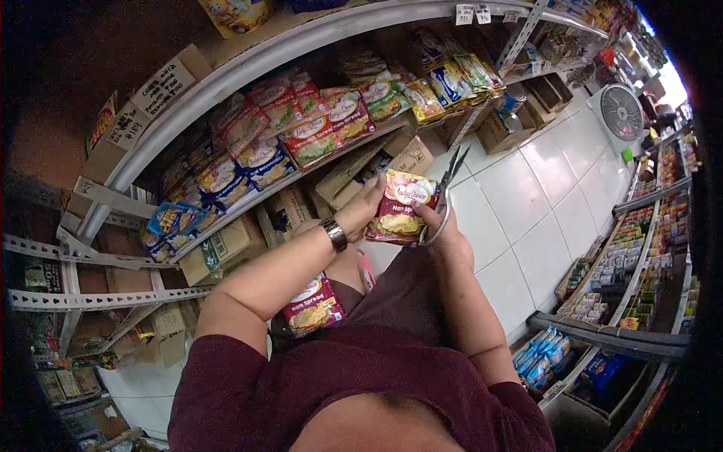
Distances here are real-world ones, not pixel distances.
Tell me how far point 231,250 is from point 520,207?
1.27 metres

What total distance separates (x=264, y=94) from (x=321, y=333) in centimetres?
47.8

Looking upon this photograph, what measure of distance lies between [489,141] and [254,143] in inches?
40.12

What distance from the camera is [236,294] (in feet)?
0.94

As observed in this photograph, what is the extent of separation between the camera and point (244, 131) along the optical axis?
0.39 metres

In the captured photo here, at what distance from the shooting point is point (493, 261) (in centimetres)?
93.4

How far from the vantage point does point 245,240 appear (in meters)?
0.59

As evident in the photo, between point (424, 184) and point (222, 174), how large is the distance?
41.5 cm

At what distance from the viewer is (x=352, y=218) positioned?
35.2 cm

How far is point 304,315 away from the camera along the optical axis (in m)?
0.39

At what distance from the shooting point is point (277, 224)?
752 millimetres

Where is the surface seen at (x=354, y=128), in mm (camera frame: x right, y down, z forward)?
(-2, -209, 483)

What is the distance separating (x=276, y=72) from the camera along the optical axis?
1.302 ft

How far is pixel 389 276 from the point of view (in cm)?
49.3

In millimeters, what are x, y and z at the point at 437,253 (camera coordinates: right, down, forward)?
(142, 54, 379)

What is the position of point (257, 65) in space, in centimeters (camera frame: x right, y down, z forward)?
(-12.1, -19.4, 21.8)

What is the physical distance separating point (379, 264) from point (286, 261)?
24.66 inches
